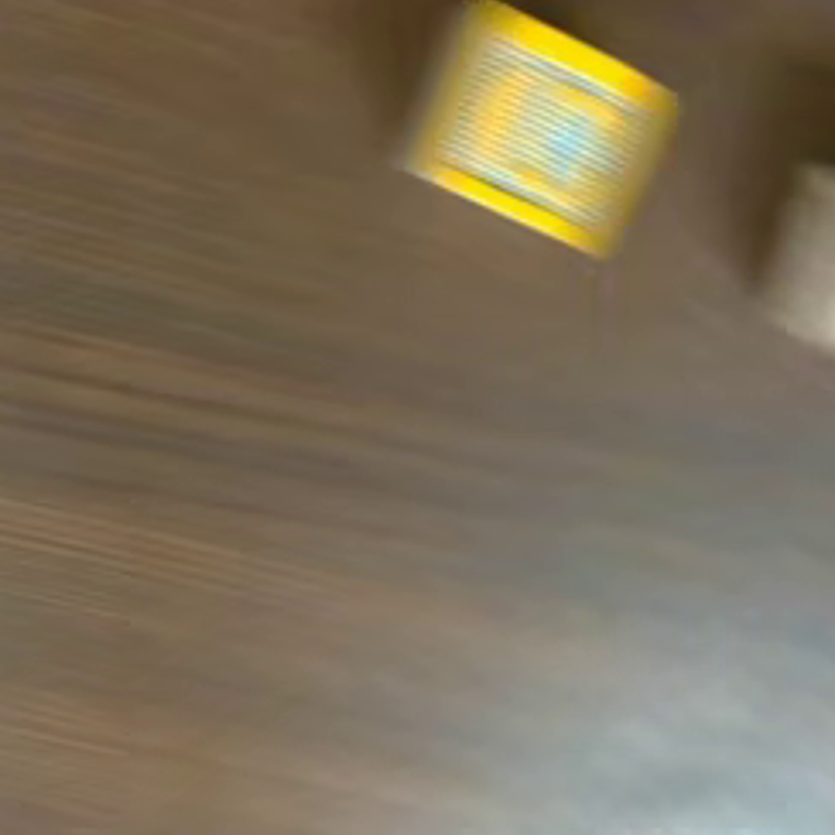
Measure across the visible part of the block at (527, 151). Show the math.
True span ≈ 2.9 cm
Edges: (498, 210), (581, 45)
Span in the image = √((581 - 498)² + (210 - 45)²) = 185 px
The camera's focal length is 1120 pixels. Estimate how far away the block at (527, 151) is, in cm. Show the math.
Distance from the camera = focal length × true span / span in the image = 1120 × 2.9 / 185 = 17.6 cm
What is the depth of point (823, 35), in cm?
21.4
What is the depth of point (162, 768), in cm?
26.4
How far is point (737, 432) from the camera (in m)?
0.243
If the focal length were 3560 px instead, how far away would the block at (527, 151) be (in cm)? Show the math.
Distance from the camera = focal length × true span / span in the image = 3560 × 2.9 / 185 = 55.8 cm
